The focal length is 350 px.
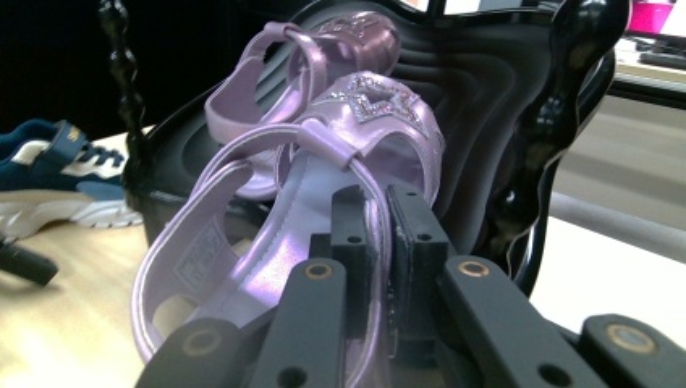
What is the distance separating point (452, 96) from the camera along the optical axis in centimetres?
26.2

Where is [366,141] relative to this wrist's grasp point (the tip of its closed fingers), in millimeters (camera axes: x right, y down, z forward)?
(-1, -24, 3)

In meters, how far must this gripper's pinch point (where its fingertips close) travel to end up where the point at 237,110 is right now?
0.150

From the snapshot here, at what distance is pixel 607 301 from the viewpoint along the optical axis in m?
0.327

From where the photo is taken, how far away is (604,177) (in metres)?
1.361

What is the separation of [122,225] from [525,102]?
37.9cm

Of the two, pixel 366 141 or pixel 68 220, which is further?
pixel 68 220

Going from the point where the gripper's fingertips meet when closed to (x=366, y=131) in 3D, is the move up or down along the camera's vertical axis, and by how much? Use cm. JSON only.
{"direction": "up", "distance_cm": 2.7}

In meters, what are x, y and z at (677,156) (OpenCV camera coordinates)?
(1.165, -0.131, 1.217)

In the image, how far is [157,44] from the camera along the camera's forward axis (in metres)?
1.168

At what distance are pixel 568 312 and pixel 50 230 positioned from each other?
0.492 metres

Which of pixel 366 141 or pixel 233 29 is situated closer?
pixel 366 141

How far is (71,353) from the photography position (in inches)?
9.36

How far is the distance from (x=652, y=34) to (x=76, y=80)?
6.392 feet

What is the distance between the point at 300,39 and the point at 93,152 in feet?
0.877

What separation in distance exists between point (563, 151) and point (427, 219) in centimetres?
5.0

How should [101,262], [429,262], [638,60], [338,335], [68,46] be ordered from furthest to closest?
[638,60] > [68,46] > [101,262] > [429,262] > [338,335]

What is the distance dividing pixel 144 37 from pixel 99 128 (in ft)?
1.120

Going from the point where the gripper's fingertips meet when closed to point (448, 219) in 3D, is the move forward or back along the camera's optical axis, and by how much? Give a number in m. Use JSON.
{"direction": "forward", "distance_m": 0.084}

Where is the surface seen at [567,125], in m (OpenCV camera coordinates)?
(0.063, -0.019, 0.098)

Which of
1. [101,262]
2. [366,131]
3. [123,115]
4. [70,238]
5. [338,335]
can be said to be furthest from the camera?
[70,238]

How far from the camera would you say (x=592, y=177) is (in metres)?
1.382

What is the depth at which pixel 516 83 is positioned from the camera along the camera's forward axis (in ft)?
0.837

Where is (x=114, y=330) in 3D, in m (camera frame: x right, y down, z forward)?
(-0.167, 0.100, 0.255)

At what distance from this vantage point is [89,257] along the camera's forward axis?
1.033 feet

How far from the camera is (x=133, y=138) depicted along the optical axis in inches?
9.87

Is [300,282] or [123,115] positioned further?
[123,115]
